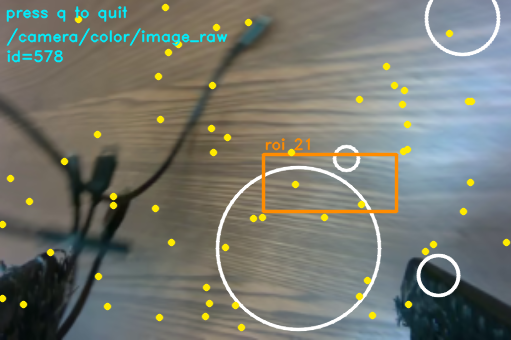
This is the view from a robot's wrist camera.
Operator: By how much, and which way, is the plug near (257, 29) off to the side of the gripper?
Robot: 1.3 centimetres to the right.
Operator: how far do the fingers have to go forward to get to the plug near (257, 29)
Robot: Around 20.3 centimetres.
